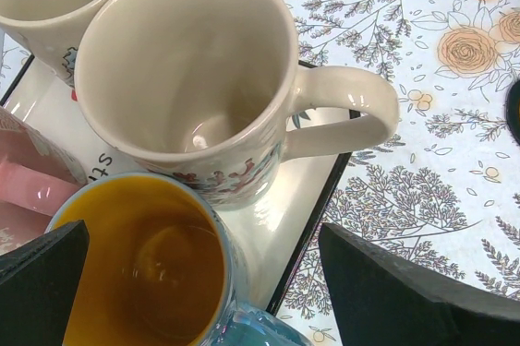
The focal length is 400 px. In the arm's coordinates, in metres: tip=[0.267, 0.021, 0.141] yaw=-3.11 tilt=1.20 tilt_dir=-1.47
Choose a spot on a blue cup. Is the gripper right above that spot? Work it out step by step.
Blue cup: pixel (122, 205)
Spot straight below the gripper: (208, 240)
Error right in the image ≈ -0.048 m
Error up in the image ≈ 0.024 m
Image right, in the arm's axes = (cos(yaw), sin(yaw)) = (cos(-3.11), sin(-3.11)) = (-1.000, -0.032)
Image up, in the arm's axes = (-sin(yaw), cos(yaw)) = (0.032, -1.000)
Move = error right × image right + error up × image up = -0.048 × (-1.000, -0.032) + 0.024 × (0.032, -1.000) = (0.049, -0.022) m
Goal = tip + move = (0.267, 0.021) + (0.049, -0.022) = (0.316, -0.001) m
Distance to move = √(0.049² + (-0.022)²) = 0.054 m
Lined up (within 0.02 m)? 0.054 ≥ 0.02, so no
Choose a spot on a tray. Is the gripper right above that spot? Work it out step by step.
Tray: pixel (274, 224)
Spot straight below the gripper: (208, 240)
Error right in the image ≈ 0.027 m
Error up in the image ≈ 0.028 m
Image right, in the arm's axes = (cos(yaw), sin(yaw)) = (cos(-3.11), sin(-3.11)) = (-1.000, -0.032)
Image up, in the arm's axes = (-sin(yaw), cos(yaw)) = (0.032, -1.000)
Move = error right × image right + error up × image up = 0.027 × (-1.000, -0.032) + 0.028 × (0.032, -1.000) = (-0.026, -0.029) m
Goal = tip + move = (0.267, 0.021) + (-0.026, -0.029) = (0.241, -0.008) m
Distance to move = √((-0.026)² + (-0.029)²) = 0.039 m
Lined up (within 0.02 m)? 0.039 ≥ 0.02, so no
